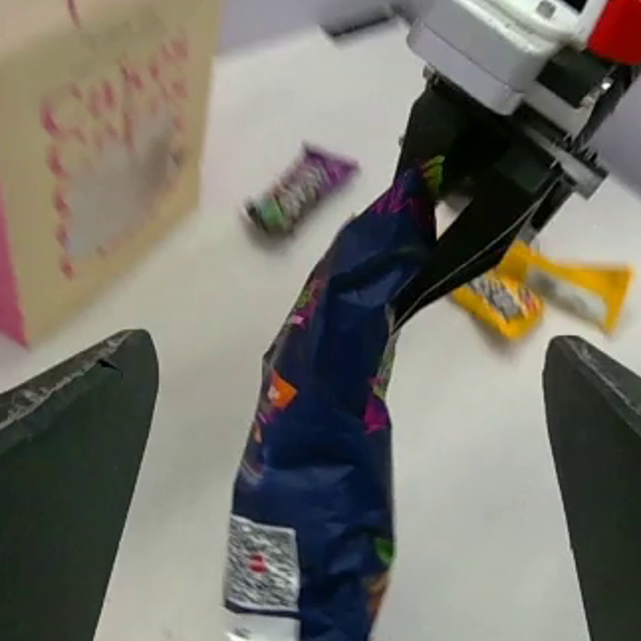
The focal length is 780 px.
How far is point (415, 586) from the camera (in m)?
0.53
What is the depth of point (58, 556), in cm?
10.6
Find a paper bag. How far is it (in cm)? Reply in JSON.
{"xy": [38, 52], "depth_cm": 43.8}
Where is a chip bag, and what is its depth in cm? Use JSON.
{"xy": [312, 509], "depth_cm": 28.7}
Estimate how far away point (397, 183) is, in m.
0.31
